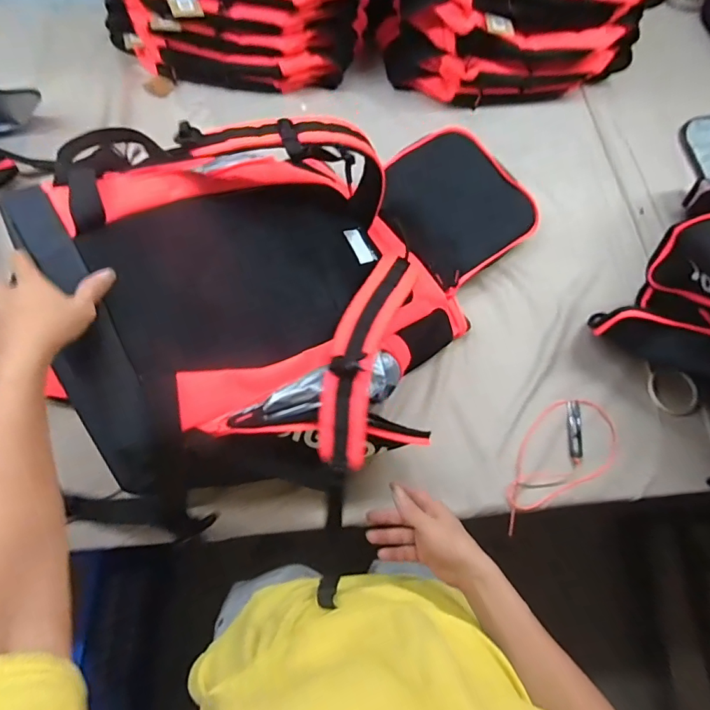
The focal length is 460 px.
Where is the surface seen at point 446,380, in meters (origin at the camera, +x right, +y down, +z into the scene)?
(0.158, 0.044, 0.801)

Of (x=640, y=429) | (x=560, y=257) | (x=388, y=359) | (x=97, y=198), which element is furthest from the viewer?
(x=560, y=257)

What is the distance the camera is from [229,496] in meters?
0.664

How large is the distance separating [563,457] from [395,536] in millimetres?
319

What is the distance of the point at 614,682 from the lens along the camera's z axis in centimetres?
126.4

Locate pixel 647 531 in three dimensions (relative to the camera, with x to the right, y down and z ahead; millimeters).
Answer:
(817, 494, 1300)

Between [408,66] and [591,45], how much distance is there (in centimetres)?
35.1

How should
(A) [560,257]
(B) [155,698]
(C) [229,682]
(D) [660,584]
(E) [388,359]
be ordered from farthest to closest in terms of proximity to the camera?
(D) [660,584] > (B) [155,698] > (A) [560,257] > (E) [388,359] > (C) [229,682]

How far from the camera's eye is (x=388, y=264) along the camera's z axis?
0.730 meters

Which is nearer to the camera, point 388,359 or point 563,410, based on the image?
point 388,359

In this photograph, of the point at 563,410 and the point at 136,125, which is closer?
the point at 563,410

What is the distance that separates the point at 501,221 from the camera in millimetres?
851

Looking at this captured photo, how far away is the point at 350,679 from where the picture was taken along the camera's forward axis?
0.391m

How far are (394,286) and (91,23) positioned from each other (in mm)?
952

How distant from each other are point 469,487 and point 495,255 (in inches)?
16.37

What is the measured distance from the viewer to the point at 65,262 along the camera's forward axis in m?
0.532

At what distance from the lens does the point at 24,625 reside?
0.981 feet

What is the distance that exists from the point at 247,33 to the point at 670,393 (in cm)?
102.1

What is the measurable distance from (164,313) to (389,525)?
0.411m

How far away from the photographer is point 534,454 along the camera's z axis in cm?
75.8

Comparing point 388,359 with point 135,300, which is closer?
point 135,300

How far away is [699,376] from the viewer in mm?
782

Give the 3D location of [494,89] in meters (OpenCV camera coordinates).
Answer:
(0.289, -0.549, 0.961)
